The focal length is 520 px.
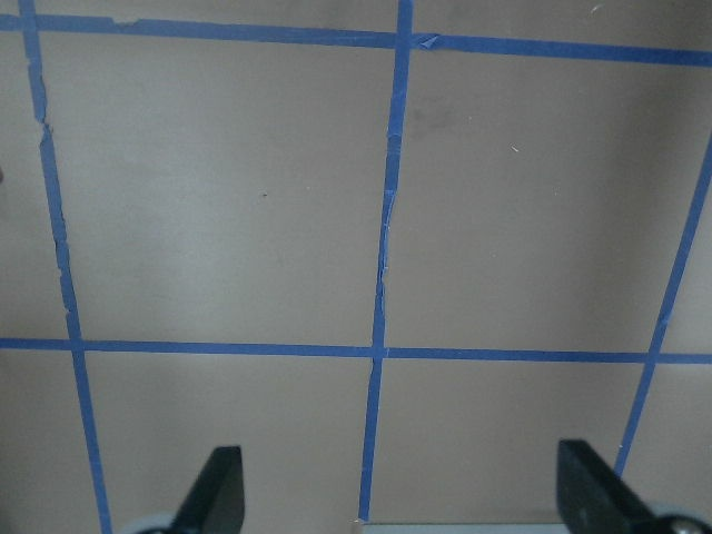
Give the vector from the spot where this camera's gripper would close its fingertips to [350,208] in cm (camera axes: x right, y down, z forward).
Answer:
(-1.7, -10.3, 22.2)

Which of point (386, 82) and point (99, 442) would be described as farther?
point (99, 442)

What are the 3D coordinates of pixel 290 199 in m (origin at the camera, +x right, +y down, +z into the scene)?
(-0.049, -0.051, 0.378)

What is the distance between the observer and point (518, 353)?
43.4cm

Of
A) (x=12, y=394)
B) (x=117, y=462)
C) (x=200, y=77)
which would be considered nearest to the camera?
(x=200, y=77)

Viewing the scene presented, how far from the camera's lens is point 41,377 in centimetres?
42.4

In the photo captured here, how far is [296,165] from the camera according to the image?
0.369m

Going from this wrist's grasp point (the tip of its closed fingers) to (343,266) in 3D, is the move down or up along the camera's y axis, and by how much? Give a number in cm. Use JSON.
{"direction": "up", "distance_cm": 6.0}

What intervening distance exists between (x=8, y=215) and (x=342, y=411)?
299mm

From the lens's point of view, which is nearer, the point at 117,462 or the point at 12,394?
the point at 12,394

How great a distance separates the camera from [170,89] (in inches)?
13.66

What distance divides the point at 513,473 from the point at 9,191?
47.8cm

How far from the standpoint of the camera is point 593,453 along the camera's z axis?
0.442 feet

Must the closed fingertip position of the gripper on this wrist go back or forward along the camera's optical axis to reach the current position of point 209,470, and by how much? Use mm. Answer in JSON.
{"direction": "back", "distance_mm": 31}

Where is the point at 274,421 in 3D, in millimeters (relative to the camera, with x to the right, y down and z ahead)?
(-72, 132, 449)

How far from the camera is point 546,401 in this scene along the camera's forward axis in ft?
1.488

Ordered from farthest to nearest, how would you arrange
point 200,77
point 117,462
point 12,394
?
point 117,462, point 12,394, point 200,77

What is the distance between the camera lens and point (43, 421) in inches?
17.30

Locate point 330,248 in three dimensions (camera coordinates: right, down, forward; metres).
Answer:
(-0.020, -0.016, 0.394)

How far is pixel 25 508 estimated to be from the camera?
47.4 centimetres

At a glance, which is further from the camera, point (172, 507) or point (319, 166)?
point (172, 507)

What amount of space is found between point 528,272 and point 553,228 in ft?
0.126

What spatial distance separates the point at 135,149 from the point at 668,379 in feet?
1.549

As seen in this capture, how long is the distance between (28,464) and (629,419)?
53.8cm

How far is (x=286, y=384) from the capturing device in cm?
43.6

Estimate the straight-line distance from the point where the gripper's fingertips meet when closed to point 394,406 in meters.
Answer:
0.296

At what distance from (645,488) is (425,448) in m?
0.224
